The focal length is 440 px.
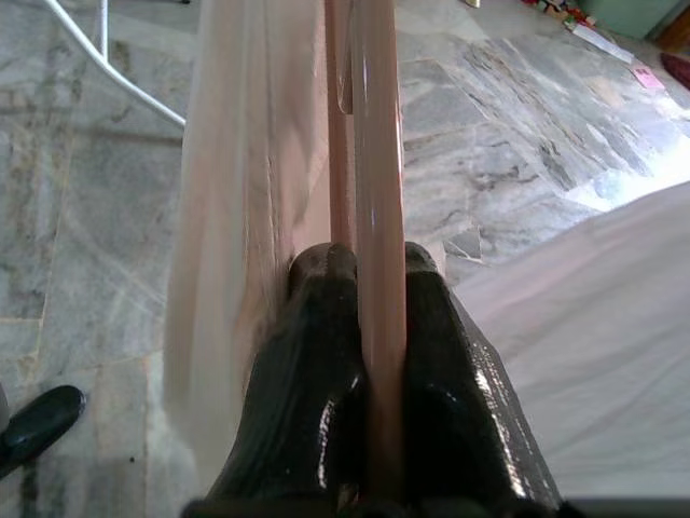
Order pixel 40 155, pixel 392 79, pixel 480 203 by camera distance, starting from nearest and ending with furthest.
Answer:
pixel 392 79, pixel 40 155, pixel 480 203

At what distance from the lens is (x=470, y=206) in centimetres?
112.8

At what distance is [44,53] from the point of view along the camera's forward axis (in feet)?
3.360

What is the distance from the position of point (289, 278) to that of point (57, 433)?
0.744m

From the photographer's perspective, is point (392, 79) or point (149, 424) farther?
point (149, 424)

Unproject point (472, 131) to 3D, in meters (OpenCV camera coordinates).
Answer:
(0.382, -0.360, 1.287)

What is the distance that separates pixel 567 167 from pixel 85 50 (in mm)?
1264

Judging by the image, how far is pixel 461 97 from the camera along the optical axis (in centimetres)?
136.0

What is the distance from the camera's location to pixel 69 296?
2.545ft

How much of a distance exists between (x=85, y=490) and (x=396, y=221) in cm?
78.4

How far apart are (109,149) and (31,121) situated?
0.165 metres

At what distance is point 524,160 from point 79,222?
1.144 m

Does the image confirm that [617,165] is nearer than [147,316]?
No

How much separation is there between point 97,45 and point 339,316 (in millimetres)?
1284

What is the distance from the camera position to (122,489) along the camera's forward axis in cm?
65.9

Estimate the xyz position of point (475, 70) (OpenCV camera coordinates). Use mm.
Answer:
(445, -610, 1460)

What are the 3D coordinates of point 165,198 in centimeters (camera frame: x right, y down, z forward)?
(-36.9, -11.8, 92.1)

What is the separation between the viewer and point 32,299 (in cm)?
75.8

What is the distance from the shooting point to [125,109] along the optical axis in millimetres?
1006

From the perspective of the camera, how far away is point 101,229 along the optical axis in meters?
0.853

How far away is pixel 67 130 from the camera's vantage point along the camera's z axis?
942 mm

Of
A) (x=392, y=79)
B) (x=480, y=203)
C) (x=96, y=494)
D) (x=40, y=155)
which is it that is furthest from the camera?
(x=480, y=203)

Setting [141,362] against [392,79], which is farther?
[141,362]
